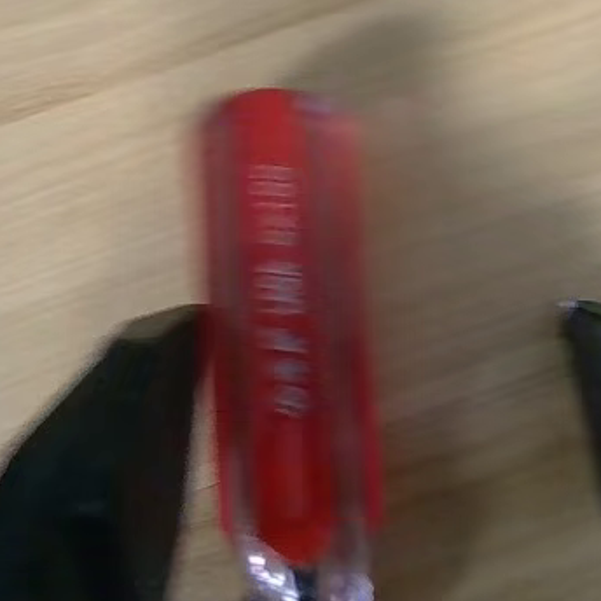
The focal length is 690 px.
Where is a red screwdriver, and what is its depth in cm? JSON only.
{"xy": [287, 373], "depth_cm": 9.1}
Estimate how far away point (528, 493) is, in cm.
10.3
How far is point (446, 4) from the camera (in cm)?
11.8
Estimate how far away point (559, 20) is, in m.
0.12
